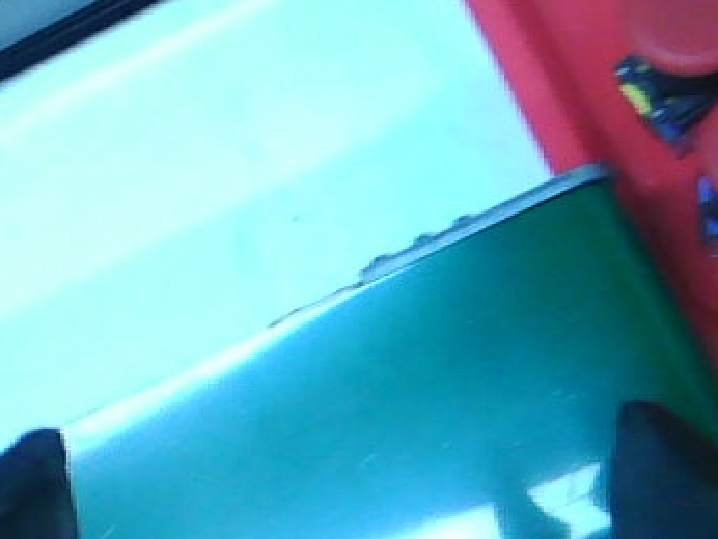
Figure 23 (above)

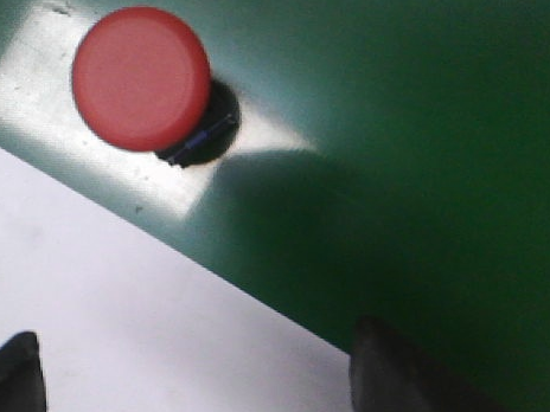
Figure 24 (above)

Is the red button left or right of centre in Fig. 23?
right
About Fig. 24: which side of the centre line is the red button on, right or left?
left
